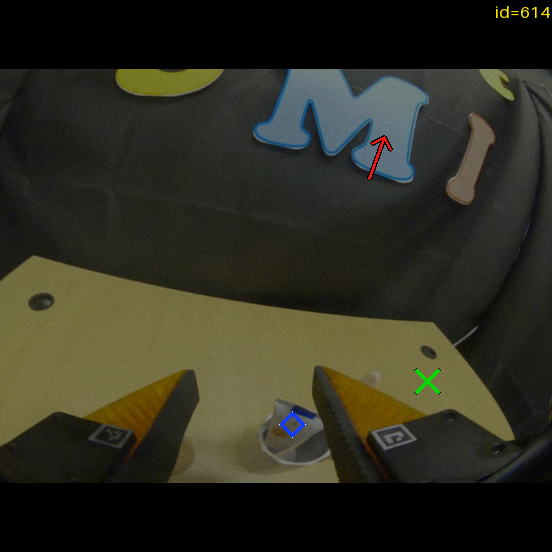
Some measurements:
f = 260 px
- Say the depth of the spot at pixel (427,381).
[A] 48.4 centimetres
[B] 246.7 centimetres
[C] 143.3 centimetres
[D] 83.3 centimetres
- A
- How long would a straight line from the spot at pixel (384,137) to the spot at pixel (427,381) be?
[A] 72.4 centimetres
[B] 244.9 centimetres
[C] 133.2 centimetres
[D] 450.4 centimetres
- A
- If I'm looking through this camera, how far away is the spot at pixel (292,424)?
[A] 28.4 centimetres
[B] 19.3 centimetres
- B
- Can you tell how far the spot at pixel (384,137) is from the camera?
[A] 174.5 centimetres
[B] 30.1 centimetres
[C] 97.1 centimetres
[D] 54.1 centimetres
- D
